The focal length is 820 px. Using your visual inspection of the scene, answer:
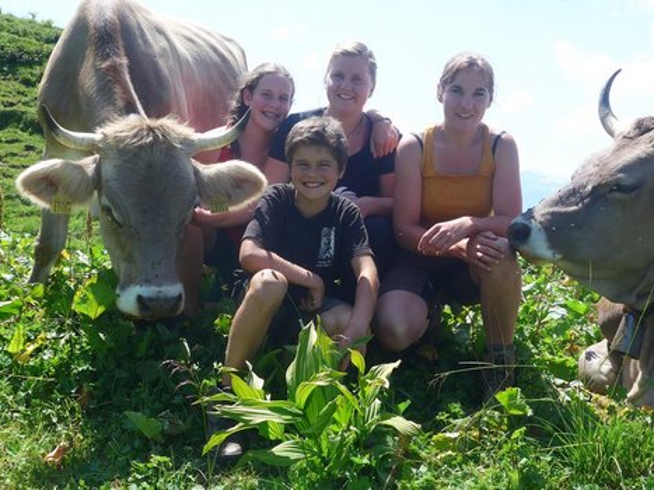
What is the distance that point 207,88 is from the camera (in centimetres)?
858

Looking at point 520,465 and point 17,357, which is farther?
point 17,357

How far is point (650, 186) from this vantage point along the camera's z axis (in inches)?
186

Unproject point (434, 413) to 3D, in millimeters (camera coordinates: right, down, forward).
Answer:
(624, 976, 4734)

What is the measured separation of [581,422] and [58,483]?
252 cm

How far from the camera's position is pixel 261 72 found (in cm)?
628

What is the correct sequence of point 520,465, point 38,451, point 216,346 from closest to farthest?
point 520,465 < point 38,451 < point 216,346

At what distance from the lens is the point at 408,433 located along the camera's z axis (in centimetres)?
381

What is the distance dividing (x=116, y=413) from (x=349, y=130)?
2.63 meters

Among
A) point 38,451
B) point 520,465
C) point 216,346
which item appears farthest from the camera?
point 216,346

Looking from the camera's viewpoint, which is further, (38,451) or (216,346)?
(216,346)

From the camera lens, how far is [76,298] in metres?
5.36

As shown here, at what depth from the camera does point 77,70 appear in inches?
248

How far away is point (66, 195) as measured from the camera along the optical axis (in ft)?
17.2

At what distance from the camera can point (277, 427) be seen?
3.82 m

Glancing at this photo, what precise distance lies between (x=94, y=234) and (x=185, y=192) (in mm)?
6066

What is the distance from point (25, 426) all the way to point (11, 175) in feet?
31.4

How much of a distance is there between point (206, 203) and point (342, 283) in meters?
1.11

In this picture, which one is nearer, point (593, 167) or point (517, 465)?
point (517, 465)

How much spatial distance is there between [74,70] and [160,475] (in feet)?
11.7

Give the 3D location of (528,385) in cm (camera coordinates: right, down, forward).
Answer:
(123, 86, 496)

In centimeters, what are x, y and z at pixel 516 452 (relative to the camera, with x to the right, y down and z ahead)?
(87, 96, 377)

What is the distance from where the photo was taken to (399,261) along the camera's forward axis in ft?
17.3
